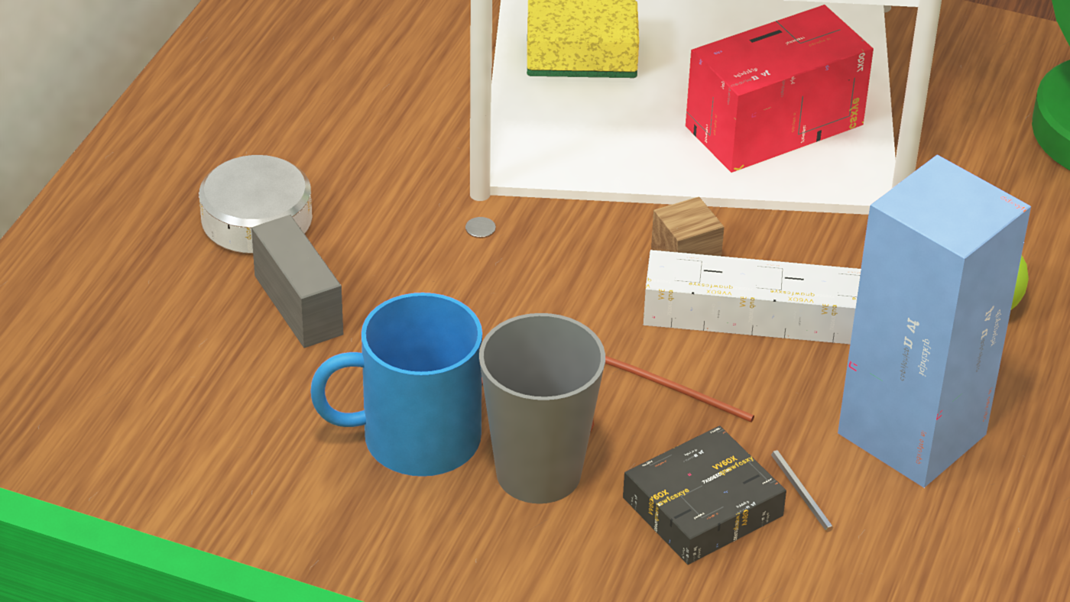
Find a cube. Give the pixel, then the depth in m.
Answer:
(687, 229), 1.917 m

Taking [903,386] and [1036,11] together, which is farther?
[1036,11]

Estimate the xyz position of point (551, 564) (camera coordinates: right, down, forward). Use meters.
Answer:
(0.011, 0.178, 1.718)

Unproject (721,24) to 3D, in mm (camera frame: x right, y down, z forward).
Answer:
(158, -235, 2163)

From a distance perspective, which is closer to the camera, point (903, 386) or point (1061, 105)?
point (903, 386)

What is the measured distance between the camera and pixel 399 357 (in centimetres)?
180.3

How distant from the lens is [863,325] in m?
1.737

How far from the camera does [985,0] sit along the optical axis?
3.479 metres

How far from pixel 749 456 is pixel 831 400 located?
110 mm

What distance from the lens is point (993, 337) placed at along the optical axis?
5.699ft

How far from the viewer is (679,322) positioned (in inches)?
74.36

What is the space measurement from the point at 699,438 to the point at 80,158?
0.578 meters

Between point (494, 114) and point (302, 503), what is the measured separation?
444 mm

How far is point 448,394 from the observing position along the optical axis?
5.675 feet

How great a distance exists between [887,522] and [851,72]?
424 mm

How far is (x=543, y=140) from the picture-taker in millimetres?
2042

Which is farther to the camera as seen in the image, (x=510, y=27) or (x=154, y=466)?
(x=510, y=27)

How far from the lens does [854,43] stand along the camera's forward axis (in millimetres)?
2015
